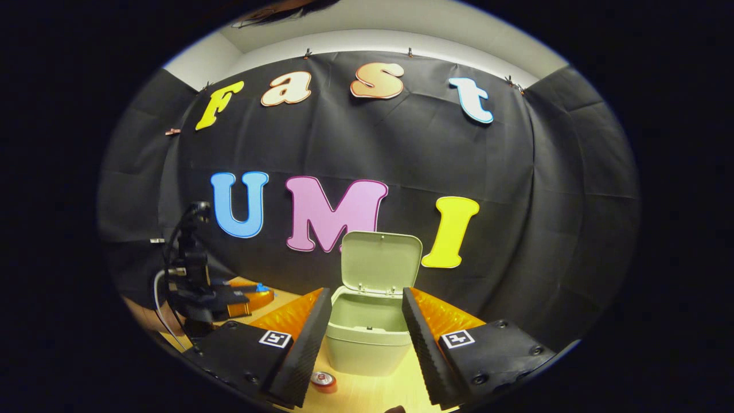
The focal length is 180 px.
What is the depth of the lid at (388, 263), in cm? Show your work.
True size: about 19.5 cm
Edge pixels: (341, 259), (419, 266)
Size in the image = sqrt((419 - 341)^2 + (266 - 259)^2) = 78 px
Distance from the camera = focal length * true size / size in the image = 180 * 19.5 / 78 = 45.0 cm
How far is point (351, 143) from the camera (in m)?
0.554
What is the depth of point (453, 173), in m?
0.544
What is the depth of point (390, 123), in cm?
53.6
